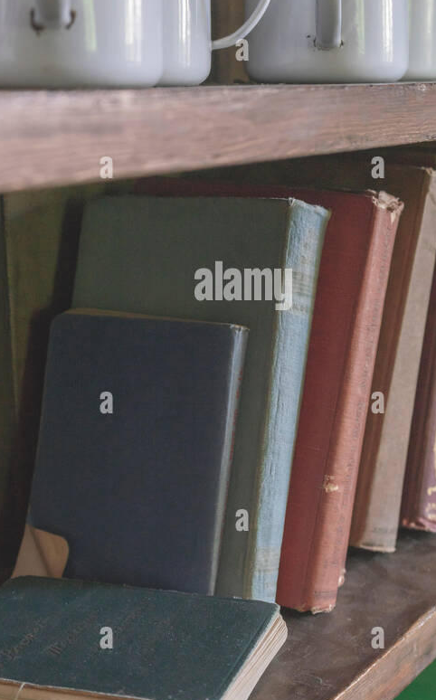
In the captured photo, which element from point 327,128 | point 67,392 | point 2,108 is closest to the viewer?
point 2,108

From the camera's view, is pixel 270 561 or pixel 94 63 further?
pixel 270 561

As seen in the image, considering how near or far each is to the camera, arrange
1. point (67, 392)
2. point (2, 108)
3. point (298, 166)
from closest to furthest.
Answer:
point (2, 108)
point (67, 392)
point (298, 166)

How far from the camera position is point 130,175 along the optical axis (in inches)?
20.3

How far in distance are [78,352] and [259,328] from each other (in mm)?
142

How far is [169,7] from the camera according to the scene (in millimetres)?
638

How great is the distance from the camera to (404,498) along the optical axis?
942 mm

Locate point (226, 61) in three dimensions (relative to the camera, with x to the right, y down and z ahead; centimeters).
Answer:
(1, -28, 100)

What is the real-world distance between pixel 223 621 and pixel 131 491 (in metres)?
0.13

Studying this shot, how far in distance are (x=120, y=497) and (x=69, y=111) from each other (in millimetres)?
351

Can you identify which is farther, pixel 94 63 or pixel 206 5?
pixel 206 5

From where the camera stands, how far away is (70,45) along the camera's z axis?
0.52 metres

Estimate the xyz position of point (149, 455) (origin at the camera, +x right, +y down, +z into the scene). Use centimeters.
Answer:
(-5, 8, 75)

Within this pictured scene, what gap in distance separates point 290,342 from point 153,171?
9.6 inches

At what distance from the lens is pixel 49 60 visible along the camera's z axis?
0.52 m

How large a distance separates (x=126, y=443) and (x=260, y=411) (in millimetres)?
103

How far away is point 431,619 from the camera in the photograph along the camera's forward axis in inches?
32.1

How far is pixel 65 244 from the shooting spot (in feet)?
2.88

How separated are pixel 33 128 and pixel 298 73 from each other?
0.32m

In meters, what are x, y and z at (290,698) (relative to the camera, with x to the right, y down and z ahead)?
(0.05, 0.23, 0.69)

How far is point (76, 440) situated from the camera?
0.78 m

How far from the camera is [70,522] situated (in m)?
0.77

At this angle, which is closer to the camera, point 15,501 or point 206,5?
point 206,5
